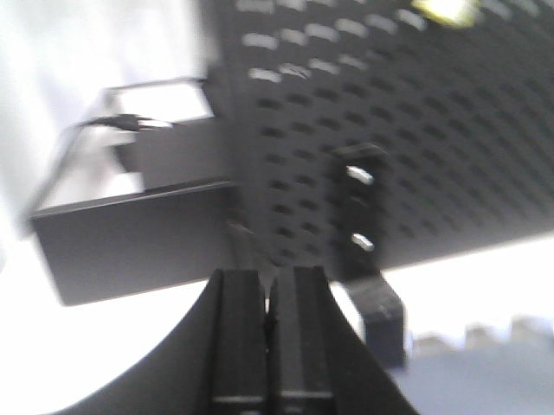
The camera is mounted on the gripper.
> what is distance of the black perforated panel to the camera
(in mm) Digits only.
249
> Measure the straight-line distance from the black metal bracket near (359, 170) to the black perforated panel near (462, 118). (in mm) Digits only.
67
